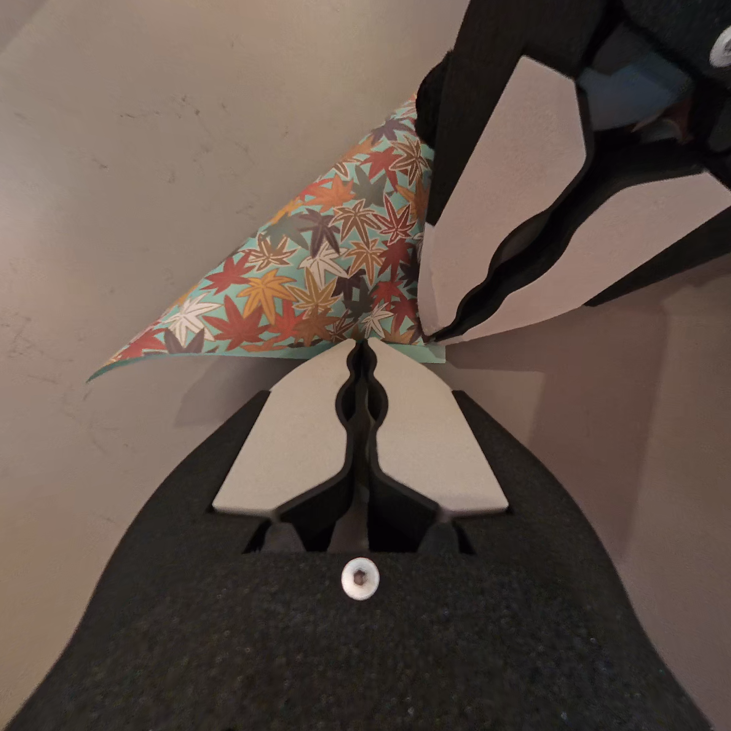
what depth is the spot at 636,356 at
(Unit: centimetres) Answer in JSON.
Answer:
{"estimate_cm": 15}
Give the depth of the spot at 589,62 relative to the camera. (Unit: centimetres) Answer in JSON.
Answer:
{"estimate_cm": 7}
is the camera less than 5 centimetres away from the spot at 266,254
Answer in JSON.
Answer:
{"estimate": false}
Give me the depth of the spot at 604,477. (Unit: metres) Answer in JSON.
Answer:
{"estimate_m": 0.14}
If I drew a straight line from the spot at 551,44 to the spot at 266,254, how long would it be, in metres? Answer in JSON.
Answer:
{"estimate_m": 0.09}
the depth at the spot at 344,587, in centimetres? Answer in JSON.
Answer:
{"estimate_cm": 5}
